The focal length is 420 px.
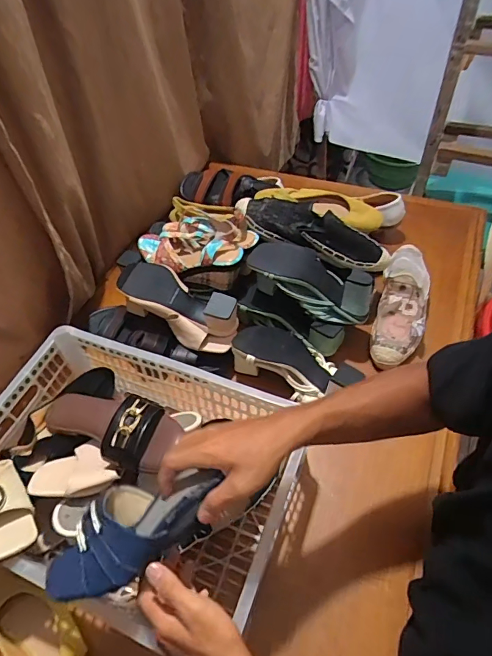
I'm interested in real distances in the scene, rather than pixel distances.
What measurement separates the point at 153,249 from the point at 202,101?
46.6cm

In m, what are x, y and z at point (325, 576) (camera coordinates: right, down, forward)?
(0.110, 0.344, 0.582)

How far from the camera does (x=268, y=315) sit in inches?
30.61

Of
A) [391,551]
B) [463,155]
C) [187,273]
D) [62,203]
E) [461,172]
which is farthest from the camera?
[461,172]

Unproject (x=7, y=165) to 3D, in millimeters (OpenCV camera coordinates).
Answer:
(-342, -234, 605)

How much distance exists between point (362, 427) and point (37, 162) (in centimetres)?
60.1

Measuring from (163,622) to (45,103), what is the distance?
0.676 meters

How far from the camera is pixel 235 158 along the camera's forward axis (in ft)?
4.177

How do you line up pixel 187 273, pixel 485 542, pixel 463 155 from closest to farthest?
pixel 485 542 < pixel 187 273 < pixel 463 155

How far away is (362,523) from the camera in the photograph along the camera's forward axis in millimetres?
617

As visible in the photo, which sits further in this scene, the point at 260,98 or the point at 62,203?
the point at 260,98

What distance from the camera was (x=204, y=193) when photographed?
1.013 meters

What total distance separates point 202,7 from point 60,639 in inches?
43.16

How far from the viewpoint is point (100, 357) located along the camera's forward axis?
0.717m

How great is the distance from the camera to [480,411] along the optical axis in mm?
345

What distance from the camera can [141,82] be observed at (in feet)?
2.603

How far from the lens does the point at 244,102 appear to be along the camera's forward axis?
3.375 ft

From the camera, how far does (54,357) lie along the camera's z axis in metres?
0.698

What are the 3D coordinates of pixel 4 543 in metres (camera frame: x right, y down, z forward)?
(-0.277, 0.247, 0.482)

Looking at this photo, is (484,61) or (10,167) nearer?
(10,167)

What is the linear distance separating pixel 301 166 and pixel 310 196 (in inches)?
46.18

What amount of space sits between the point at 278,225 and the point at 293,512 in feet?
1.615

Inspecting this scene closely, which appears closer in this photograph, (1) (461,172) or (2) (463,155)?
(2) (463,155)
